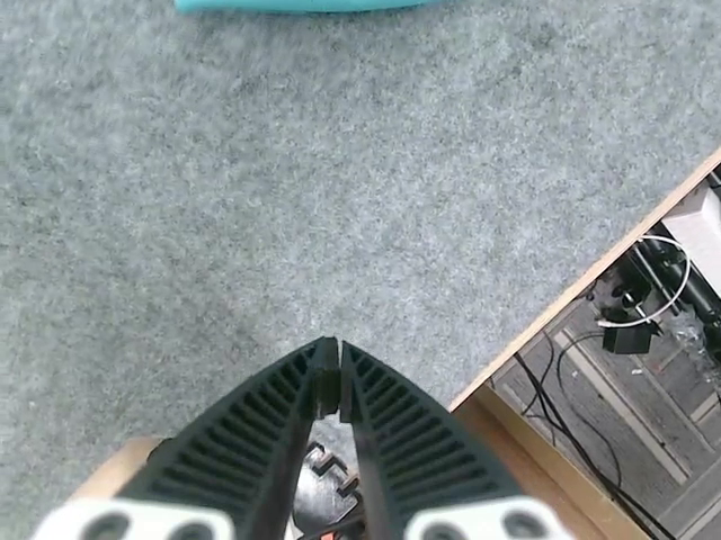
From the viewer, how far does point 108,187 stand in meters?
0.215

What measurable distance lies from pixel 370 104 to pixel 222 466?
0.587 feet

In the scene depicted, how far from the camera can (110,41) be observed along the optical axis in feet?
0.679

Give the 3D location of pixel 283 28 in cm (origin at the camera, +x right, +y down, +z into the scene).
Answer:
(-3.7, -10.3, 21.7)

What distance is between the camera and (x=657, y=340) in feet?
3.580

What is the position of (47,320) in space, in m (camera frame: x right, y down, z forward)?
(-0.139, 0.021, 0.219)

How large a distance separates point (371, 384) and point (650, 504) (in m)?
1.338

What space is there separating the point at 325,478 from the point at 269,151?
15.9cm

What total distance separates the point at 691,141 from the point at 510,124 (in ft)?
0.314

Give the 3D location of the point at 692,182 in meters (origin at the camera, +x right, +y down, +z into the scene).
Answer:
(0.162, -0.044, 0.257)

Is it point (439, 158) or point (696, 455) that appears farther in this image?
point (696, 455)

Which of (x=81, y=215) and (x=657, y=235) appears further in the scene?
(x=657, y=235)

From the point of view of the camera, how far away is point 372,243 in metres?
0.237

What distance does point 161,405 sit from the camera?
0.755 feet

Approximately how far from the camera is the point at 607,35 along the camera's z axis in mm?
239

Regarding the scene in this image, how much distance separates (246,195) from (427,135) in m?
0.087

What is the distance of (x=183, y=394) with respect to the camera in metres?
0.231

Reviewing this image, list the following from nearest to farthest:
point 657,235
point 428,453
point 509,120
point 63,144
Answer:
1. point 428,453
2. point 63,144
3. point 509,120
4. point 657,235

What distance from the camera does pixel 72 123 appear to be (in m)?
0.209

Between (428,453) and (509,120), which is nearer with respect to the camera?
(428,453)

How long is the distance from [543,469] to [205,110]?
0.310 metres

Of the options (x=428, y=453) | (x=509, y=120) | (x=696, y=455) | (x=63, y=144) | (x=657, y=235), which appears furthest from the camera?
(x=696, y=455)

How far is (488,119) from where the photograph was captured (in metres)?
0.237
